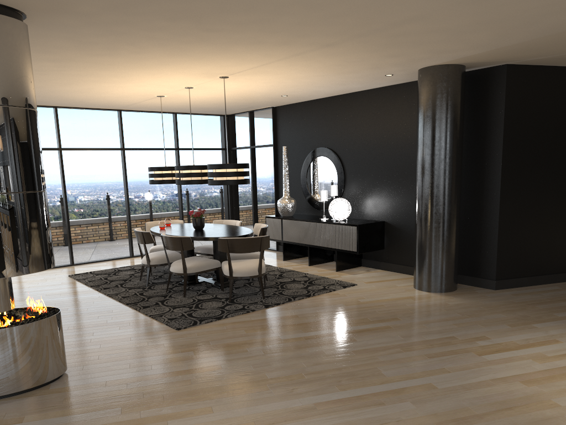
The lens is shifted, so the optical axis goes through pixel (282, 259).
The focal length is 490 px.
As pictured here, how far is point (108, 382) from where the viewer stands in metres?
3.81

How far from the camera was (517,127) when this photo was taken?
5.93m

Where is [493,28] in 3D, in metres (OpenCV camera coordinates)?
(1.82, -1.99, 4.22)

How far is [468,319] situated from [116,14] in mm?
4248

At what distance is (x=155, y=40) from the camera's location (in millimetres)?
4273

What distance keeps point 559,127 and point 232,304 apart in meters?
4.63

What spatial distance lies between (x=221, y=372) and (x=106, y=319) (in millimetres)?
2129

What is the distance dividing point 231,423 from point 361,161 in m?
5.44

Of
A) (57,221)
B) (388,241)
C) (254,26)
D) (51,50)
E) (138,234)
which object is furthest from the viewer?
(57,221)

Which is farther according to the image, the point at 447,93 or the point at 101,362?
the point at 447,93

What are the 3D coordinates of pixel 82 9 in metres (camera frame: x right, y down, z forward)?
(-1.41, -1.75, 3.42)

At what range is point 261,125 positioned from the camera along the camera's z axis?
9.48 meters

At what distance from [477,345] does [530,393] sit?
0.96 m

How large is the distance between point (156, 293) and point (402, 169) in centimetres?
389

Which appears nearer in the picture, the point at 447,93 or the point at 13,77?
the point at 13,77

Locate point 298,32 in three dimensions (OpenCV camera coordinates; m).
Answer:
(0.13, -1.93, 4.16)

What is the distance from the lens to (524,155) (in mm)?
6025

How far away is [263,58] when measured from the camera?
16.7 feet

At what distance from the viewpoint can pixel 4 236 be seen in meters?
3.43

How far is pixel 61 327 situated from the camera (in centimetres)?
391

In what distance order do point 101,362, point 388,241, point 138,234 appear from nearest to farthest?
point 101,362
point 138,234
point 388,241

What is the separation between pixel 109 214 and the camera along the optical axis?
29.6 ft
